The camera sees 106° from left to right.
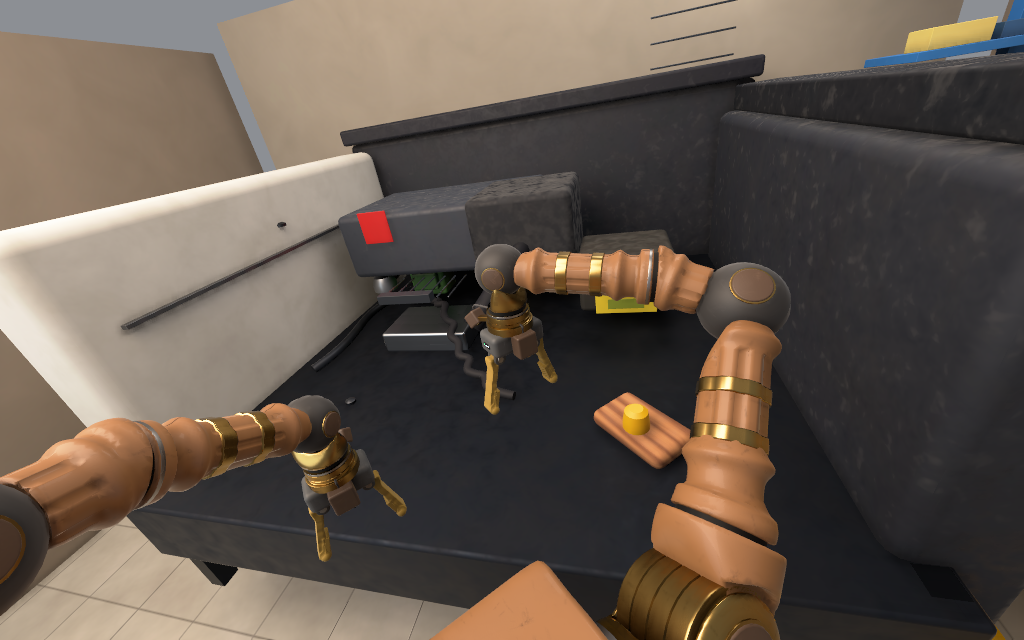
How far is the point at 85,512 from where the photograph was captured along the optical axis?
261 millimetres

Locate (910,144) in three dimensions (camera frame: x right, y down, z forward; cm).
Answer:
(67.5, -29.7, 66.2)

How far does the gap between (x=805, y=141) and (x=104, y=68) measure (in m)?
3.21

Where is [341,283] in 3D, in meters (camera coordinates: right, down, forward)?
(-0.853, -0.183, 1.954)

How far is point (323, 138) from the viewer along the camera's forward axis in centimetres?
260.4

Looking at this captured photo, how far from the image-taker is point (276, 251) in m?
1.59

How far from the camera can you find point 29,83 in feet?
5.89

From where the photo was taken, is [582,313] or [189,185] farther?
[189,185]

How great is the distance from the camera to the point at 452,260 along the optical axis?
173.7 centimetres

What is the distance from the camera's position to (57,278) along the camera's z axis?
0.97 metres

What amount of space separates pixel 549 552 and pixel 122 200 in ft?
9.17

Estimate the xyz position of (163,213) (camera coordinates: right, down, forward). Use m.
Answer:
(-1.068, -0.326, 1.197)

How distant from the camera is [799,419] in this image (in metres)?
1.03

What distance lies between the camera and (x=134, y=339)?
43.90 inches

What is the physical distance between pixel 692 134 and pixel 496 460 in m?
1.75

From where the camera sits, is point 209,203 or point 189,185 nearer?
point 209,203

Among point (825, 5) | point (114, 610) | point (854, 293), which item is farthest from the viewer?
point (825, 5)

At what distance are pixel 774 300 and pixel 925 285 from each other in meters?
0.43

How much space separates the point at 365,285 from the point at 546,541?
1.70 m

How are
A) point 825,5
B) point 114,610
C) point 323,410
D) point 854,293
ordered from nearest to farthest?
point 323,410
point 854,293
point 114,610
point 825,5

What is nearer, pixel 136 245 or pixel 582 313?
pixel 136 245

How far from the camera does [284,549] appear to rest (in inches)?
40.55

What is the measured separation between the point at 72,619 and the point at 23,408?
930 mm
